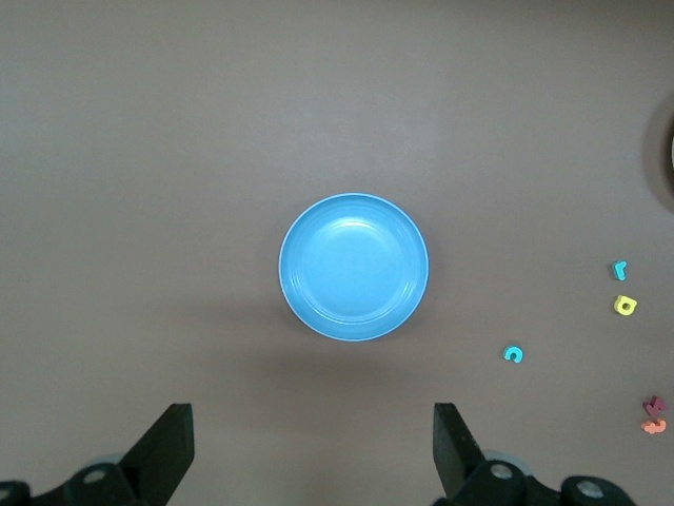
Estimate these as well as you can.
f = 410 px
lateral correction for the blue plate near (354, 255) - Right.
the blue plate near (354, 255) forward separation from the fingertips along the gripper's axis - 15.7 in.
